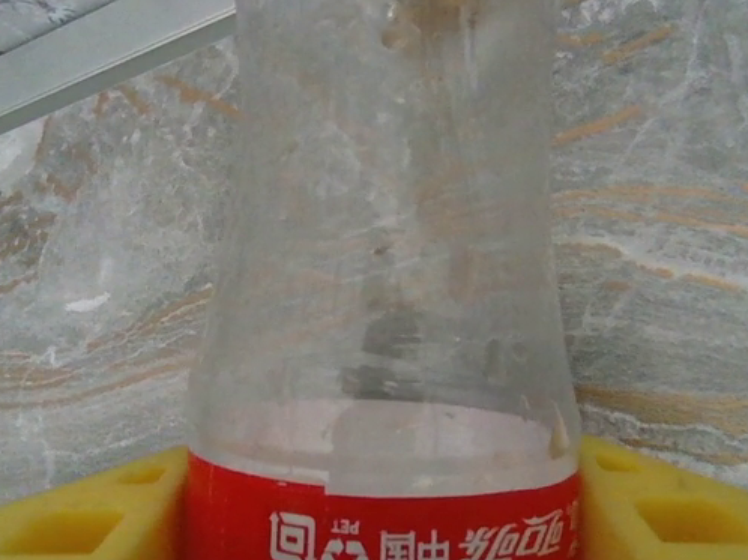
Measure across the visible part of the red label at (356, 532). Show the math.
Actual size ≈ 4.7 cm
Endpoints: (187, 532), (577, 532)
Apparent size = 577 - 187 = 390 px
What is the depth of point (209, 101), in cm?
14.9
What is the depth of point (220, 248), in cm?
14.3
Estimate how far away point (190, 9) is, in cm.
15.9
